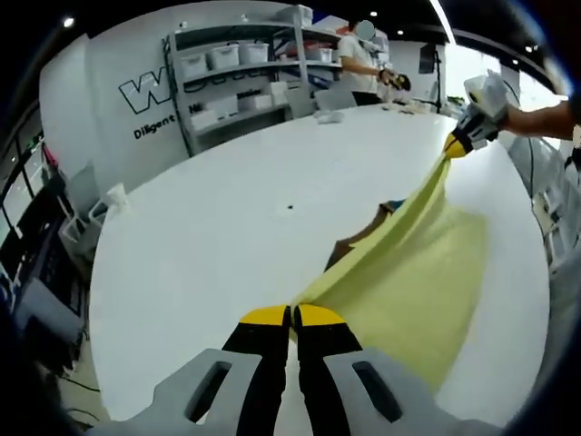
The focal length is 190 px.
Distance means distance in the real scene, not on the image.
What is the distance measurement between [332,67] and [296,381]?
3880 mm

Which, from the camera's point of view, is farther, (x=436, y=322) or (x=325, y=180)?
(x=325, y=180)

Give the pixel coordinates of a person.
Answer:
(361, 64)

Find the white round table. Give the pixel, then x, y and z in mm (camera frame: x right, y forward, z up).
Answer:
(209, 246), at (-141, 295, -47)

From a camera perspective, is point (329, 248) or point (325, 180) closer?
point (329, 248)

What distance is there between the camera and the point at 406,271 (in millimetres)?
195

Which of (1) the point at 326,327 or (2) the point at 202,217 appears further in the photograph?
(2) the point at 202,217

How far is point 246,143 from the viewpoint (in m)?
0.705

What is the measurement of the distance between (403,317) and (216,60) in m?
2.145

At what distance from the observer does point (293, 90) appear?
174.4 centimetres

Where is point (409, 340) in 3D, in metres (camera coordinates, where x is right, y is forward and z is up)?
(0.110, 0.132, -0.117)

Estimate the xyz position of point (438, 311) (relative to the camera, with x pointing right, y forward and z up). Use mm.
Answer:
(156, 146, -100)

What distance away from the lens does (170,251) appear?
0.964ft

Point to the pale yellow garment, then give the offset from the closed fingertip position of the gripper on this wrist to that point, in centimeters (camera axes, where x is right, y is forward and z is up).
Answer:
(413, 272), offset (14.4, 6.7, -1.5)

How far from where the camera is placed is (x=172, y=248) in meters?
0.300

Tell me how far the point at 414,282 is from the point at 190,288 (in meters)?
0.292

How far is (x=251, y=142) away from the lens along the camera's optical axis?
712mm

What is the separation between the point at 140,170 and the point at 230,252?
7.464 feet

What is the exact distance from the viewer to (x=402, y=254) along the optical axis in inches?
8.23

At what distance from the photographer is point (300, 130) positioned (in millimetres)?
767
